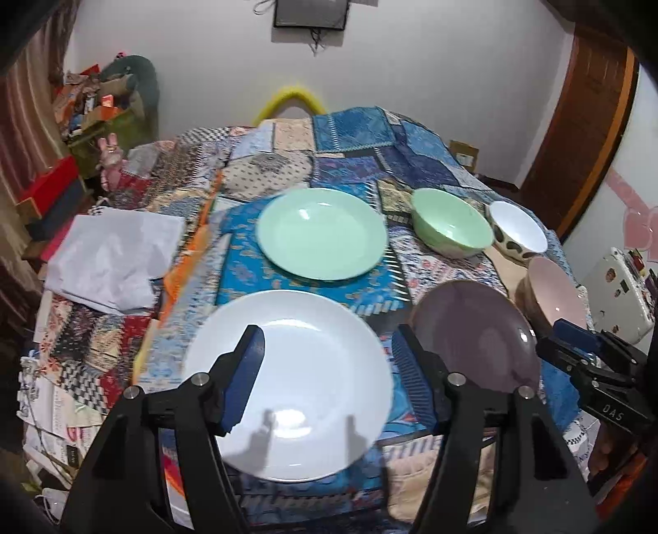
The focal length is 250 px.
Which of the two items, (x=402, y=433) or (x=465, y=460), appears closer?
(x=465, y=460)

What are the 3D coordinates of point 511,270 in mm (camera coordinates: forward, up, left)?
(348, -7, -308)

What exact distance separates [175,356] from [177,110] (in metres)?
1.65

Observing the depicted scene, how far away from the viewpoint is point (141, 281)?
0.45 metres

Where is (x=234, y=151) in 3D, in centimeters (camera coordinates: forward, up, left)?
(66.6, 34.4, 28.8)

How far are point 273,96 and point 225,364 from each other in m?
1.62

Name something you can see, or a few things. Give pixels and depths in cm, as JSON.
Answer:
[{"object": "white plate", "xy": [287, 378], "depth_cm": 22.1}]

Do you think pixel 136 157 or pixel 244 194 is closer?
pixel 244 194

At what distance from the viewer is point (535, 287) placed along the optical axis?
1.046 feet

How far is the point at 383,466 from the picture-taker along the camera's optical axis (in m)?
0.16

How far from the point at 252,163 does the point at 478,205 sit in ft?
1.74

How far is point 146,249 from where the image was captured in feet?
1.55

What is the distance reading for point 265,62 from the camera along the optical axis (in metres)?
1.08

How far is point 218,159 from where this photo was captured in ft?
2.51

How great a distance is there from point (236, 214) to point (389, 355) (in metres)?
0.31

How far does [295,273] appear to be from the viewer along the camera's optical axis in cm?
29.5

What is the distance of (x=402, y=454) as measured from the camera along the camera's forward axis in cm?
17.1

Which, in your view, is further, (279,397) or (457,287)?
(457,287)
